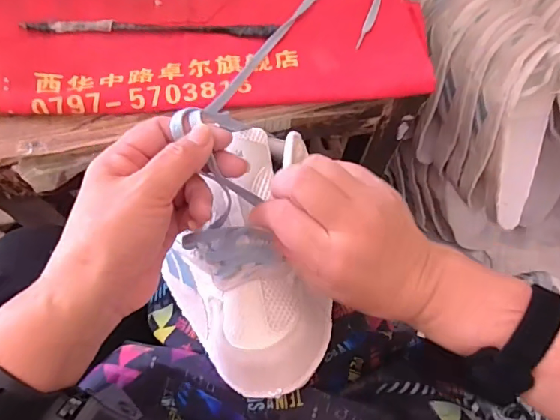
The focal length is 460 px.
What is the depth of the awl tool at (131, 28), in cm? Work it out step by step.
Edge pixels: (19, 26), (274, 31)
Real size parallel to the image plane ≈ 23.7 cm
Size in pixels = √((274 - 19)² + (31 - 26)²) = 255 px
Depth = focal length × real size / size in pixels = 460 × 23.7 / 255 = 42.8 cm
